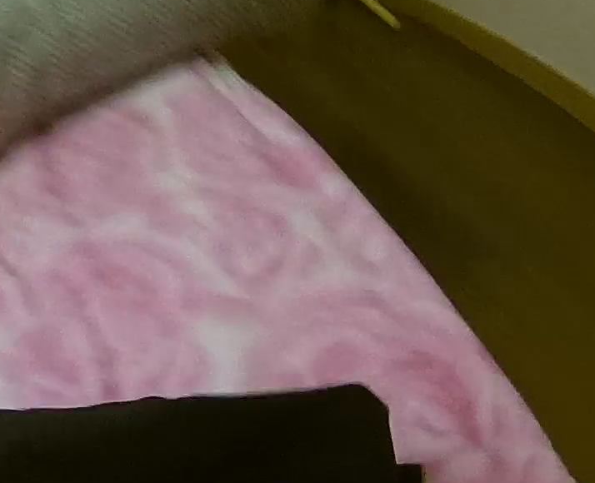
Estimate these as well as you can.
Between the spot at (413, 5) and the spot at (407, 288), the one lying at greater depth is the spot at (413, 5).
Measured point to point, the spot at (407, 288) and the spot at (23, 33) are thirty-one centimetres apart.
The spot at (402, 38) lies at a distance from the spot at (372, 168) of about fifty-seven centimetres.
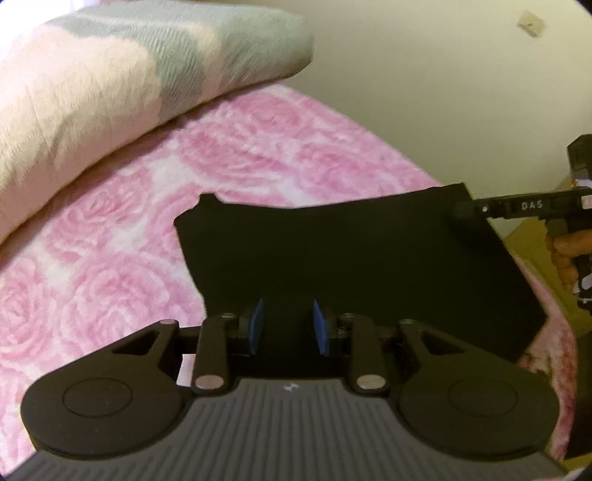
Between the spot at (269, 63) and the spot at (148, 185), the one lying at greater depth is the spot at (269, 63).
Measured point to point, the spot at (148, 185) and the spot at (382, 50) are one hundred fifteen centimetres apart.
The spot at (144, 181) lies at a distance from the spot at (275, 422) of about twenty-eight centimetres.
